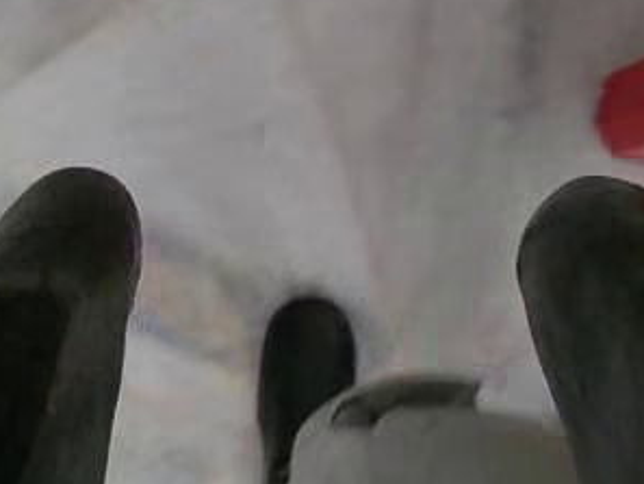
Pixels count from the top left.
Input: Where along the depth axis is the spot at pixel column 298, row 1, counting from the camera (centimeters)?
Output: approx. 63.1 cm
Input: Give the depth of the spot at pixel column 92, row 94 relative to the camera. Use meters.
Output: approx. 0.620 m
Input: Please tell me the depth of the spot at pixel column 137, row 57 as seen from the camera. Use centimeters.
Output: approx. 62.2 cm
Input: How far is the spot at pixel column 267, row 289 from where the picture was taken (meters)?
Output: approx. 0.640 m
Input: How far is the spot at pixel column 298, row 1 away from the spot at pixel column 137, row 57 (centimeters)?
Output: approx. 12.4 cm
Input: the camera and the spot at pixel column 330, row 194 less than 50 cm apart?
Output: no
